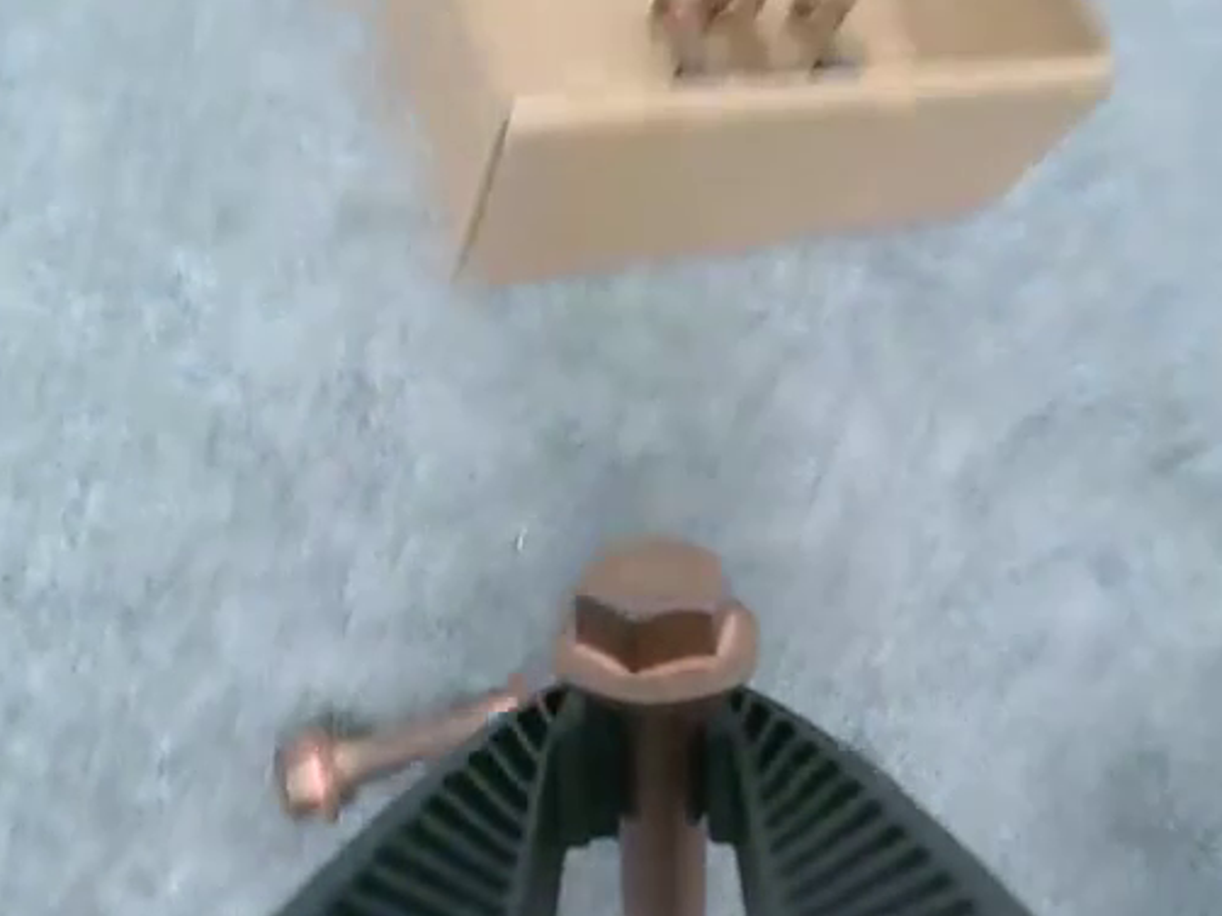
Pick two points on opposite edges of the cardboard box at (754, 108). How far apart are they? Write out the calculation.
Physical size ≈ 18.9 cm
Edge pixels: (419, 108), (1087, 108)
Apparent size = 1087 − 419 = 668 px
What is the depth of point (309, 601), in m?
0.249
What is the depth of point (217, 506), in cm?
24.8
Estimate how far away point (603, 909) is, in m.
0.251
